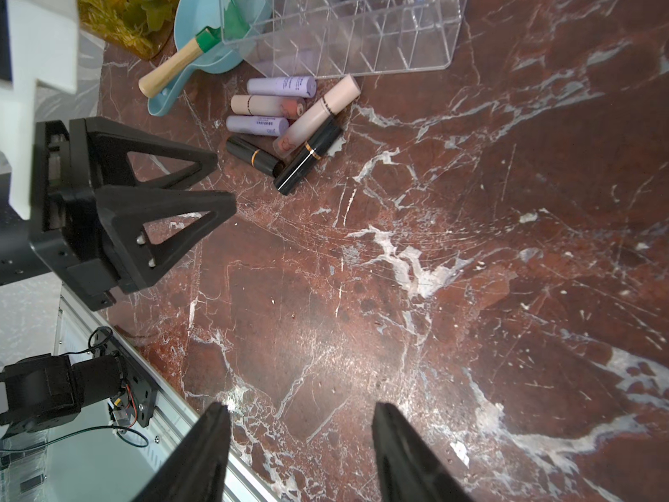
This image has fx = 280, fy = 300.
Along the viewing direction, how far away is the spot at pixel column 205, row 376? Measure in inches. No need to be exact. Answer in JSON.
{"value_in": 14}
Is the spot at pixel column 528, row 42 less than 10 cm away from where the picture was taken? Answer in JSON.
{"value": false}
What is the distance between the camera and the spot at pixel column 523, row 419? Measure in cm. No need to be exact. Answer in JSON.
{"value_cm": 20}
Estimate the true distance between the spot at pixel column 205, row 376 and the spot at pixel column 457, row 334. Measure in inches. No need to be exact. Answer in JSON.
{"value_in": 12}
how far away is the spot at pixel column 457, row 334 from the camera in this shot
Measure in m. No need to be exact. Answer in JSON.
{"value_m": 0.22}
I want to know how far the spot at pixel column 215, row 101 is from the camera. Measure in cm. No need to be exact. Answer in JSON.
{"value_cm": 34}
